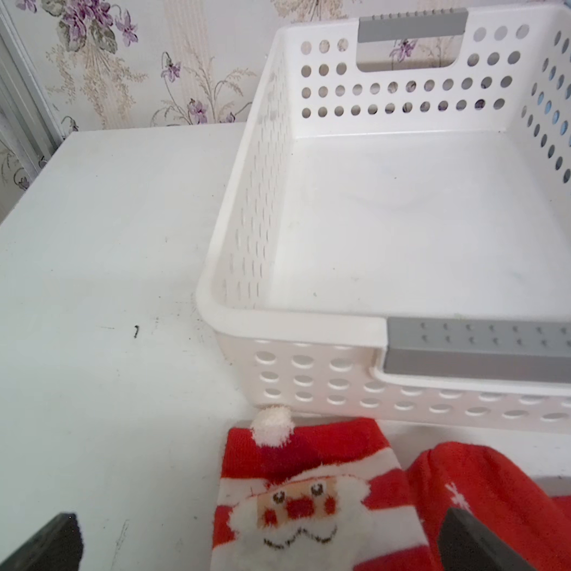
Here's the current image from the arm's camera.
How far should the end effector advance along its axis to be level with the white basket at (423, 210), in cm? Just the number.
21.3

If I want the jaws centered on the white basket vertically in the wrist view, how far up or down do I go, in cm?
3.5 up

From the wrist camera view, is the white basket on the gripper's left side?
No.

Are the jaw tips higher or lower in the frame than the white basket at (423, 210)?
Lower.

